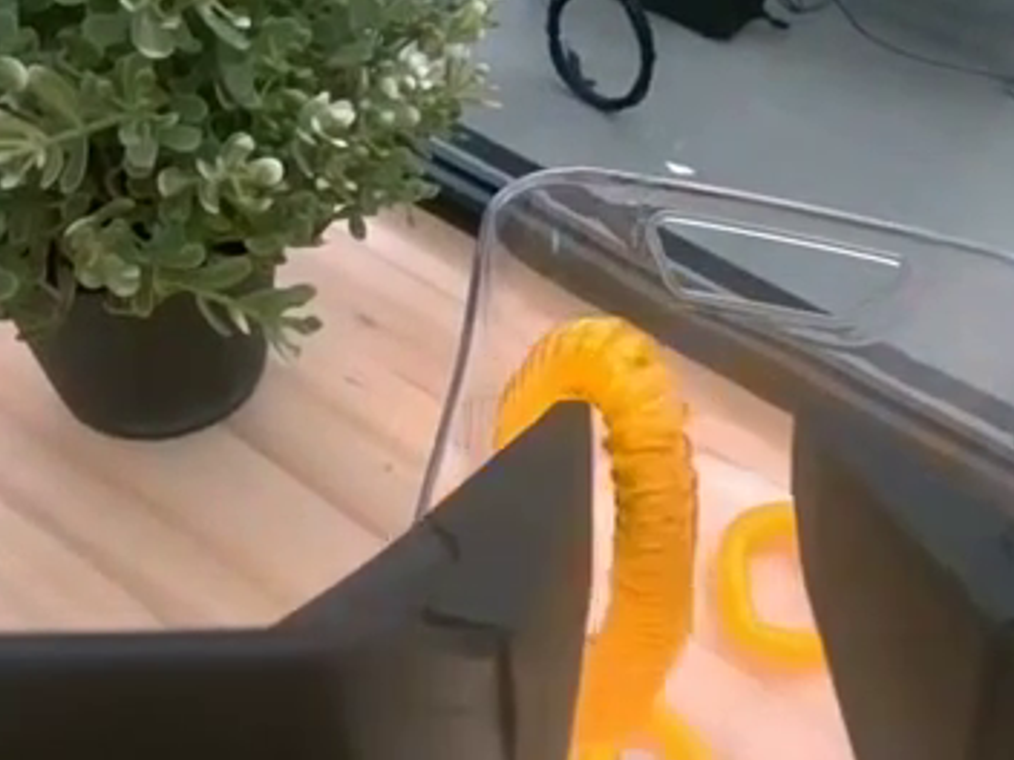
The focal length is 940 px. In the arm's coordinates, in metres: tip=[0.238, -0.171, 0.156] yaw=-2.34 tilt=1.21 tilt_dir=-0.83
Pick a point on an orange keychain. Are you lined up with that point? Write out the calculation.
Orange keychain: at (635, 476)
Going straight down, the gripper lands at: (700, 442)
Offset right in the image ≈ -0.007 m
Offset up in the image ≈ -0.004 m
Image right, in the arm's axes = (cos(yaw), sin(yaw)) = (cos(-2.34), sin(-2.34)) = (-0.696, -0.718)
Image up, in the arm's axes = (-sin(yaw), cos(yaw)) = (0.718, -0.696)
Move = offset right × image right + offset up × image up = -0.007 × (-0.696, -0.718) + (-0.004) × (0.718, -0.696) = (0.002, 0.008) m
New position = tip + move = (0.238, -0.171) + (0.002, 0.008) = (0.240, -0.163) m
Distance to move = √(0.002² + 0.008²) = 0.008 m
Lined up (within 0.02 m)? 0.008 < 0.02, so yes
